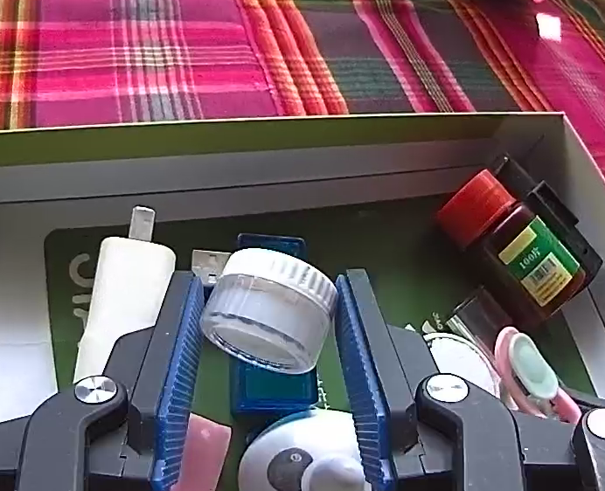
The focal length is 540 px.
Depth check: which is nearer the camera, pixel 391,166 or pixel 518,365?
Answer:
pixel 518,365
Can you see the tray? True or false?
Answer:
true
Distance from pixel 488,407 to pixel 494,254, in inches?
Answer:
roughly 4.3 inches
